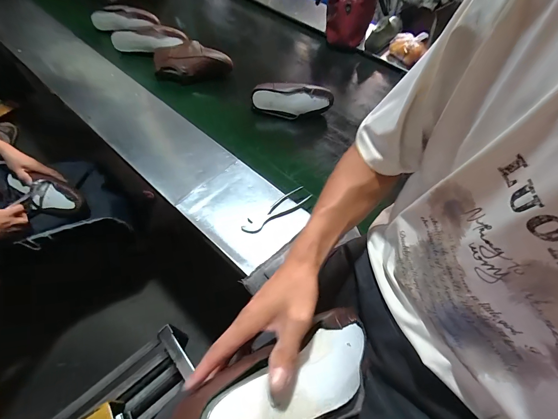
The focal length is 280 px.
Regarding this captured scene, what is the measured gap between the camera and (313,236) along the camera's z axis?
34.3cm

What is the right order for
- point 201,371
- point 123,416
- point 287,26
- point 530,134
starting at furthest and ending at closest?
point 287,26
point 123,416
point 201,371
point 530,134

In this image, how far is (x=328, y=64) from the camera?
1.199 meters

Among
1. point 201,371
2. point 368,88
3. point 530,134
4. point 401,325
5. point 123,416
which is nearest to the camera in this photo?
point 530,134

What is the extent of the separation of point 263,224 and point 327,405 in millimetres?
434

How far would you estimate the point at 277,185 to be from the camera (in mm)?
782

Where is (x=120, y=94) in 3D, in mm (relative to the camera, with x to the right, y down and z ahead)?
(-525, -379, 935)

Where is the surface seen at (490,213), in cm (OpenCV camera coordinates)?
(18.2, 0.3, 24.4)

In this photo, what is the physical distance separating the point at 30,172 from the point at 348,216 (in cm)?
99.5

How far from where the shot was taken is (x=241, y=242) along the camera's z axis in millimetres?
682

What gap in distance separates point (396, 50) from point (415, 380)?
3.961ft

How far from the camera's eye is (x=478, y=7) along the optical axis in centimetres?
23.6

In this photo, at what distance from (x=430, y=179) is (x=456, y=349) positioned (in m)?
0.190

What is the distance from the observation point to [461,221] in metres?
0.275

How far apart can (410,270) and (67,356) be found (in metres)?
1.353

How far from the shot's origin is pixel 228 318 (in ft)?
4.438

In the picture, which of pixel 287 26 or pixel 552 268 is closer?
pixel 552 268

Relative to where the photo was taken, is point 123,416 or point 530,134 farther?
point 123,416

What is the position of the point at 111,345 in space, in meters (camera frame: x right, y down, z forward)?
(-0.703, 0.567, 1.185)

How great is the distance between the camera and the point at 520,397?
269mm

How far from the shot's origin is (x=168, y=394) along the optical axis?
0.896m

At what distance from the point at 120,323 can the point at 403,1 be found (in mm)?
1998

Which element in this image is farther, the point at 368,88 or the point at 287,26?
the point at 287,26
